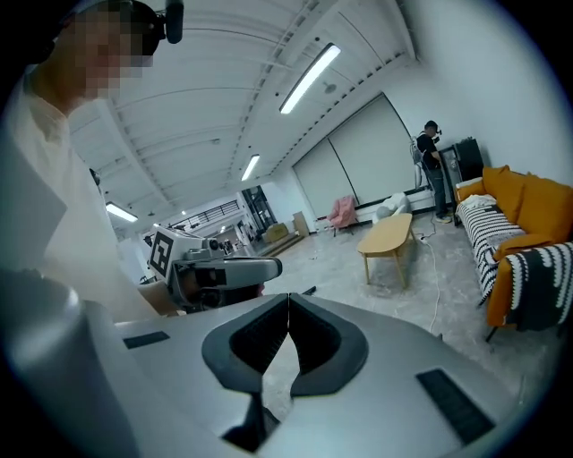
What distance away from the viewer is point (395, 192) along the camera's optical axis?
2465 mm

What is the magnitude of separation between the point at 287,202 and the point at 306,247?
221.7cm

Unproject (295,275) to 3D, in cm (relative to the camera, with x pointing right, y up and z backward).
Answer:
(17.7, -86.7, -238.8)

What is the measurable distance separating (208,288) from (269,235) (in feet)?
17.271

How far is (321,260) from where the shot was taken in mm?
2471

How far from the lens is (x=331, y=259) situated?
2319mm

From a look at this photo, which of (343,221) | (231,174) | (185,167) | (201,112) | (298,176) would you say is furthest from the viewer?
(298,176)

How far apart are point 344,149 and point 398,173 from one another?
1406mm

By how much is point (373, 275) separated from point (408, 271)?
39.6 cm

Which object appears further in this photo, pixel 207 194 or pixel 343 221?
pixel 207 194

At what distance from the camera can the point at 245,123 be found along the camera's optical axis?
2.005 m

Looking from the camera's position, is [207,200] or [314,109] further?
[207,200]

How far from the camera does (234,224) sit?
4972 mm

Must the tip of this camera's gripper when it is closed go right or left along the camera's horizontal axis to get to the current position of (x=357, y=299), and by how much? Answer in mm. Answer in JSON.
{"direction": "right", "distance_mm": 734}

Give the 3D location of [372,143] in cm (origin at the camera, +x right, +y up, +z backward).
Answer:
(189.0, 185.8, -240.4)

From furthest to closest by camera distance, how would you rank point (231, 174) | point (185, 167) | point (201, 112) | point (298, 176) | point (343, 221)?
1. point (298, 176)
2. point (231, 174)
3. point (343, 221)
4. point (185, 167)
5. point (201, 112)

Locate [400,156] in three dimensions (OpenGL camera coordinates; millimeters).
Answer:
(2328, 1461, -2072)

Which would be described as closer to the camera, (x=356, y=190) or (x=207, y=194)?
(x=356, y=190)

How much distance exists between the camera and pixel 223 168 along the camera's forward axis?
10.238ft

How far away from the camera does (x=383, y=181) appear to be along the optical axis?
8.445 feet

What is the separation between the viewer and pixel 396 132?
1.923 m

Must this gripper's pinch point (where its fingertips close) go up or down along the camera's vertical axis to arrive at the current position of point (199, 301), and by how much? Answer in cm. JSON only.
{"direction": "down", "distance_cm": 5.3}

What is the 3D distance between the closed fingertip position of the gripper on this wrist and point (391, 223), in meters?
1.864

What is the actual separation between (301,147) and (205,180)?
2842 mm

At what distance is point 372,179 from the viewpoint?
109.14 inches

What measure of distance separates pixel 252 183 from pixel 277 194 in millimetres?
1282

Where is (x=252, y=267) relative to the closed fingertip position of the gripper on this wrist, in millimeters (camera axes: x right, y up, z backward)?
(-34, 5, -49)
